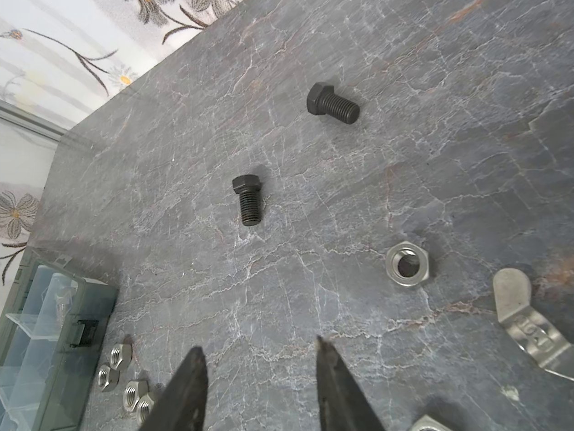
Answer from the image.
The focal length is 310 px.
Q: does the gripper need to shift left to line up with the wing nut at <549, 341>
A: no
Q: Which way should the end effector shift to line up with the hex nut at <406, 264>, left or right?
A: right
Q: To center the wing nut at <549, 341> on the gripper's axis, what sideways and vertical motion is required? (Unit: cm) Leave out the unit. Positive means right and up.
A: (12.5, -2.7)
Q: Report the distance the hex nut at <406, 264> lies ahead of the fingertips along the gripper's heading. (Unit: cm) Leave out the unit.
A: 8.5
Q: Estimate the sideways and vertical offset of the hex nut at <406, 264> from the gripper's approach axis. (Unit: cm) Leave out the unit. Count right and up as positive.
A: (9.1, -3.5)
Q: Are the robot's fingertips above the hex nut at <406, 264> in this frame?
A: no
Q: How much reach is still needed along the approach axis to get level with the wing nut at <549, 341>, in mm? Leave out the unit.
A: 27
